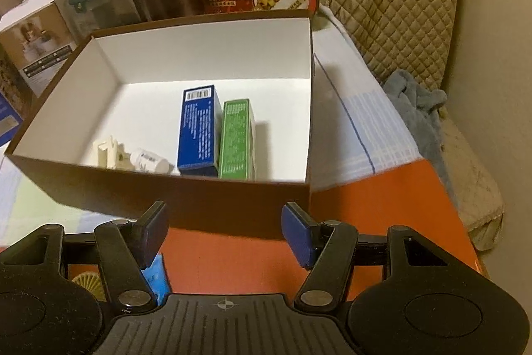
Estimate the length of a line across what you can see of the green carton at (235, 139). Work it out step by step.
True size ~ 3.4 cm
Edges: (221, 139), (253, 139)
Size in the image = 253 - 221 = 32 px
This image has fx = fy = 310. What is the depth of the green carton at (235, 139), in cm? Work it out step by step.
Depth = focal length * true size / size in the image = 310 * 3.4 / 32 = 32.9 cm
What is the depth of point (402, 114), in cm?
54.8
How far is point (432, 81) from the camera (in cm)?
71.8
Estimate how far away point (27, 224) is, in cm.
37.7
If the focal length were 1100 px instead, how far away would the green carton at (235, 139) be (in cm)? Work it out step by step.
Depth = focal length * true size / size in the image = 1100 * 3.4 / 32 = 116.9 cm
